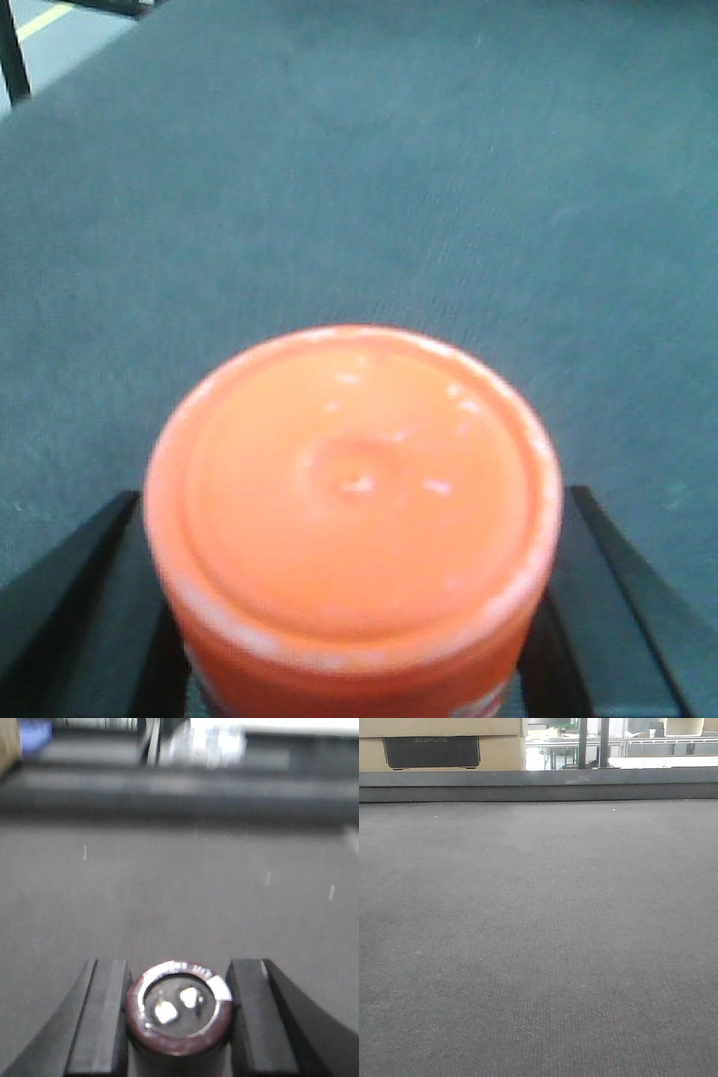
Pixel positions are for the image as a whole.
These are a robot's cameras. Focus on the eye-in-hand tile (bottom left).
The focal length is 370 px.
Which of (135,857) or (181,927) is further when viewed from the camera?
(135,857)

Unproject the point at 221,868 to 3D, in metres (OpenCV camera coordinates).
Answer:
(0.071, -0.049, 0.617)

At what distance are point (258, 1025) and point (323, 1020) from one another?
0.014 m

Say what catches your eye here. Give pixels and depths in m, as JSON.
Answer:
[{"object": "cylindrical capacitor", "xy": [176, 1008], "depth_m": 0.097}, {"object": "dark grey mat", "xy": [179, 889], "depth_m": 0.565}]

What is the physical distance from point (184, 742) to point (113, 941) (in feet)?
3.467

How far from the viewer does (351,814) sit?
2.296 feet

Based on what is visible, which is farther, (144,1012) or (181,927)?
(181,927)

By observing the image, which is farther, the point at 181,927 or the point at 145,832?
the point at 145,832

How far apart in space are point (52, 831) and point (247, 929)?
41.7cm

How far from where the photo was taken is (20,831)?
2.248ft

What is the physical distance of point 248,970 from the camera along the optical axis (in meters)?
0.104

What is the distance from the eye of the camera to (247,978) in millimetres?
100

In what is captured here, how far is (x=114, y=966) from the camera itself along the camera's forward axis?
105mm

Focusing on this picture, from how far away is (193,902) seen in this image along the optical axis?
54.2 centimetres

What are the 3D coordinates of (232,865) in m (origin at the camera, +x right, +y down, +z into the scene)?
(0.090, -0.056, 0.627)

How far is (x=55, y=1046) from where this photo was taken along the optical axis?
0.075m

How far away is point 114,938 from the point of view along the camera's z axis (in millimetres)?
476

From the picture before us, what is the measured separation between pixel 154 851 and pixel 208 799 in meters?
0.141
